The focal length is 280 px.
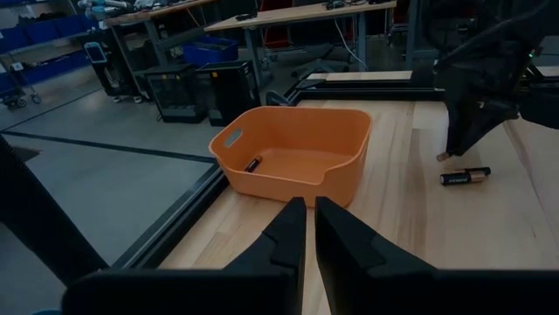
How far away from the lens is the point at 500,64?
28.9 cm

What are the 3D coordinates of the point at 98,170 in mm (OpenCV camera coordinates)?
(-1510, 82, 2311)

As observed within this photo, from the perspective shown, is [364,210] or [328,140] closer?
[364,210]

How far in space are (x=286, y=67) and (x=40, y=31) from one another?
10.621 feet

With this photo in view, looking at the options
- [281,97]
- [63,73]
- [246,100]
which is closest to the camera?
[281,97]

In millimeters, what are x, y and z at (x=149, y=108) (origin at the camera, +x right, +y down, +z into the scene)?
(-1593, -630, 3405)

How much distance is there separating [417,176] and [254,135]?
0.25 meters

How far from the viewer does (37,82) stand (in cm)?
404.4

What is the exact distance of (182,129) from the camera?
2704mm

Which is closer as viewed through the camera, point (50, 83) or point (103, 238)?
point (103, 238)

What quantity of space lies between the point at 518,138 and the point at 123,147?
9.275ft

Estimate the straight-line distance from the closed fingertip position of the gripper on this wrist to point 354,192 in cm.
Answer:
26.6

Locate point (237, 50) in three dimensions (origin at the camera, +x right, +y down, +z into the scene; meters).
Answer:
(-0.542, -1.340, 3.446)

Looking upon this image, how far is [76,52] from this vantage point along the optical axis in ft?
14.21

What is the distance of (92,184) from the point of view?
2137 mm

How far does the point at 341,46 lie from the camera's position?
338.7 centimetres

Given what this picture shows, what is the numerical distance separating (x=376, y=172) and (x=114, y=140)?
2.95 meters

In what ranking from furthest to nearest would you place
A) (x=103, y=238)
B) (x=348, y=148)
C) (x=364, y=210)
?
(x=103, y=238) > (x=348, y=148) > (x=364, y=210)

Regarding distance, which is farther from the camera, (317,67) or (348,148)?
(317,67)

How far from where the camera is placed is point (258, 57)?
3476mm

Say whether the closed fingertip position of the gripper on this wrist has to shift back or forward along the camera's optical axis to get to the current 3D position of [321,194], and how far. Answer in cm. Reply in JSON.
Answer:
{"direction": "forward", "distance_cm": 22.5}

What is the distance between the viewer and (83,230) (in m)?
1.70

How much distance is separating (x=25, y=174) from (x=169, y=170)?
1202mm

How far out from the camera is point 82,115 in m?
3.55

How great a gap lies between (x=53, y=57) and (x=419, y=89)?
210.03 inches

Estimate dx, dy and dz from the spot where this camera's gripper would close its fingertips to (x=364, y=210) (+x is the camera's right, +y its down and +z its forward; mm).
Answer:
(92, 42, 237)

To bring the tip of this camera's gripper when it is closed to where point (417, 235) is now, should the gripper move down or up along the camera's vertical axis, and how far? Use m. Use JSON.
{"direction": "down", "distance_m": 0.062}
